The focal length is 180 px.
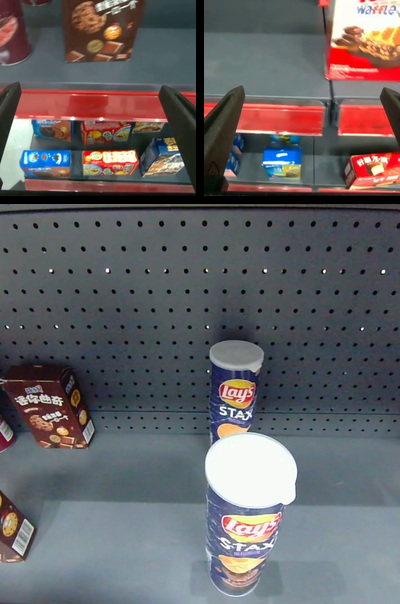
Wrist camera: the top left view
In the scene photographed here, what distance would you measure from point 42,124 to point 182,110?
0.503 m

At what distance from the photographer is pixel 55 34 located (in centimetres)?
28.1

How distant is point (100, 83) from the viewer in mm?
216

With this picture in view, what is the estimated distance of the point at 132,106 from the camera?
0.227 meters

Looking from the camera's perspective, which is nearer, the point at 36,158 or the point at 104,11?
the point at 104,11

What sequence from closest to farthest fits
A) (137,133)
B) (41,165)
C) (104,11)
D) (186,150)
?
(186,150) < (104,11) < (41,165) < (137,133)

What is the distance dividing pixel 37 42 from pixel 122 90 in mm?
149

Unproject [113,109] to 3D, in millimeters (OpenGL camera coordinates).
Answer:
(18, -15, -227)

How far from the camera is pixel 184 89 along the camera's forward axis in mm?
228

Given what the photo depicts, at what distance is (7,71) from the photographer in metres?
0.217

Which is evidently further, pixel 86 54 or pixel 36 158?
pixel 36 158

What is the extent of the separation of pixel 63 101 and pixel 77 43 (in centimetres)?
7.3

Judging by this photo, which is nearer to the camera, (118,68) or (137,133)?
(118,68)

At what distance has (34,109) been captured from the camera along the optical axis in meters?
0.219

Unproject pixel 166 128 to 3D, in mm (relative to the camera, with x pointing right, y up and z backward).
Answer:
(236, -106, -654)

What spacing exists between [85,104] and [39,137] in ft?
1.401

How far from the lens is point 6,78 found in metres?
0.208

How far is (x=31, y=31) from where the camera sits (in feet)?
0.924

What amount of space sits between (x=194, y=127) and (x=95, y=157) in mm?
425

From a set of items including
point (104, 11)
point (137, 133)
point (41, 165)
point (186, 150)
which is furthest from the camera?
point (137, 133)

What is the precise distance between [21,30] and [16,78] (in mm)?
59

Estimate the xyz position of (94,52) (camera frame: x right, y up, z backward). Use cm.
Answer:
(-0.4, 5.8, -23.1)

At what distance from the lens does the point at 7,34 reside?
19.6 centimetres
